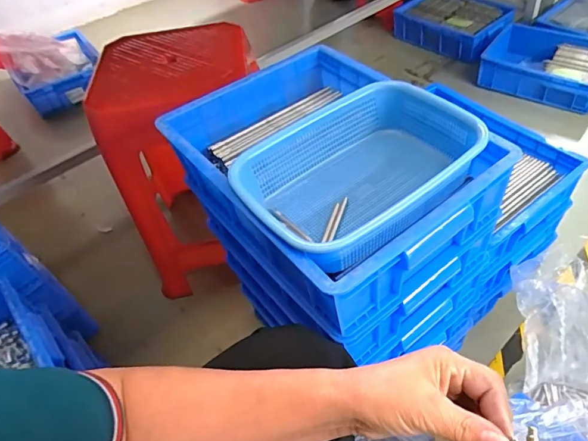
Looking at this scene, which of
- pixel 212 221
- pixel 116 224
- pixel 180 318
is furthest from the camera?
pixel 116 224

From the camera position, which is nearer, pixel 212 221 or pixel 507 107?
pixel 212 221

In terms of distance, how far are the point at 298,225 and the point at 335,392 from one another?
0.851ft

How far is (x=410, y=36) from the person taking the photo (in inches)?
68.82

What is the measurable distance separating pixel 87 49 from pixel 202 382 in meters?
1.659

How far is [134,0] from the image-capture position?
2.141 metres

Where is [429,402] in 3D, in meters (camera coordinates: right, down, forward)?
(0.093, 0.126, 0.267)

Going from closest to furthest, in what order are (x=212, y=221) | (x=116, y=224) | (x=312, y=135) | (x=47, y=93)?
(x=312, y=135)
(x=212, y=221)
(x=116, y=224)
(x=47, y=93)

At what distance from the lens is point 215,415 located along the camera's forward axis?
32.0 centimetres

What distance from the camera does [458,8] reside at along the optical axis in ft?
5.731

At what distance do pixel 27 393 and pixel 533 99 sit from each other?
1554mm

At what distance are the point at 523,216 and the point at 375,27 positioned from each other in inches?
51.60

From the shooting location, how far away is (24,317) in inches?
27.67

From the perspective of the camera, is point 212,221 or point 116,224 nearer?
point 212,221

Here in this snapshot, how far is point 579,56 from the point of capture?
1362mm

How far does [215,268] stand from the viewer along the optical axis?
102.6 centimetres

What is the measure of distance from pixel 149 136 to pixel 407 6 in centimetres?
141.9

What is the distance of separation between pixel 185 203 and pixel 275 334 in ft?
3.679

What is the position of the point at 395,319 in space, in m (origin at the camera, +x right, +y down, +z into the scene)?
(0.131, 0.127, 0.510)

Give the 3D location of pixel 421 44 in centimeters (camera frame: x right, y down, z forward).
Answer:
(54.2, -73.2, 174.9)

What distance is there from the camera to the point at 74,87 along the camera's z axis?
158.0cm

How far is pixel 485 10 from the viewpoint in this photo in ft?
5.397

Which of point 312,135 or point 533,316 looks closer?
point 312,135
